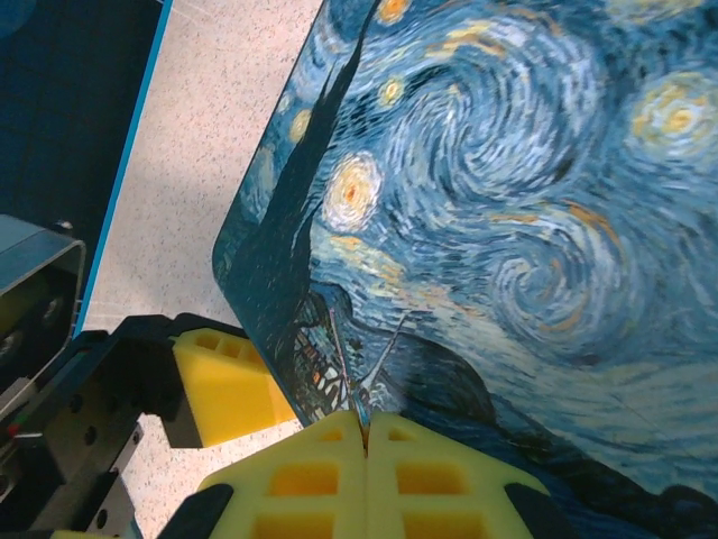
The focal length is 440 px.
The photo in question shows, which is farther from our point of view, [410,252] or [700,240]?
[410,252]

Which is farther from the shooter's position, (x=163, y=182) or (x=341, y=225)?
(x=163, y=182)

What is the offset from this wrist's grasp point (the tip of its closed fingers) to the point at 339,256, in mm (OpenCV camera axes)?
(-7, -39, 30)

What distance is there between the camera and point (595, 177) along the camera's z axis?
7.8cm

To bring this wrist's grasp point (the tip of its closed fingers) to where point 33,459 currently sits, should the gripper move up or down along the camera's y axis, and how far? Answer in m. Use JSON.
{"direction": "down", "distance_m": 0.023}

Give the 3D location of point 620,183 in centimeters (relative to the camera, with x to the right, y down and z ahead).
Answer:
(4.5, -1.6, 7.5)

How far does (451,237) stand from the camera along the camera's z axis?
0.323 ft

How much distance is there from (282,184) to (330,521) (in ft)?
0.375

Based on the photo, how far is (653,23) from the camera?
75mm

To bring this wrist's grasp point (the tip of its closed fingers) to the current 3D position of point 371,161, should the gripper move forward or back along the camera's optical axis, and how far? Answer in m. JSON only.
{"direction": "forward", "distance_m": 0.027}

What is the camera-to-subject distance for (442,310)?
97 mm

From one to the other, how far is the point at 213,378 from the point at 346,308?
9.4 cm

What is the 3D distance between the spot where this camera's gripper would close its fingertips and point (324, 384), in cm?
2.8

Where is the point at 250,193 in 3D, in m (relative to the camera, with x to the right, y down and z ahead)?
(-0.041, -0.030, 0.164)

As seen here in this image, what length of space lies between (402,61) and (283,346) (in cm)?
8.8

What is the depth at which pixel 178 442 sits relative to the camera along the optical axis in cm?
20.2

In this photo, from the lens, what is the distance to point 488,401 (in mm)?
85

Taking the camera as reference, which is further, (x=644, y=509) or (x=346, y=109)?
(x=346, y=109)

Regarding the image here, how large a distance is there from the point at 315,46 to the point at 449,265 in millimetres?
97

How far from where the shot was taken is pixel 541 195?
0.085 m

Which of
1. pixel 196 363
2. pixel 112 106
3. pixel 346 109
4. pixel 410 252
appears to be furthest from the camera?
pixel 112 106

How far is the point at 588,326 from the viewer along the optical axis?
0.246 ft

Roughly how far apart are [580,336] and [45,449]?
0.153m

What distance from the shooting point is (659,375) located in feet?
0.218

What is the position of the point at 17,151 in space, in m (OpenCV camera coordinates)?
(-0.424, -0.152, 0.537)

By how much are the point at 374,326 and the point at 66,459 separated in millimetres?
114

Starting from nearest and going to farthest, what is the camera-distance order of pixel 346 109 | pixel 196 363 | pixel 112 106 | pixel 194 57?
pixel 346 109, pixel 196 363, pixel 194 57, pixel 112 106
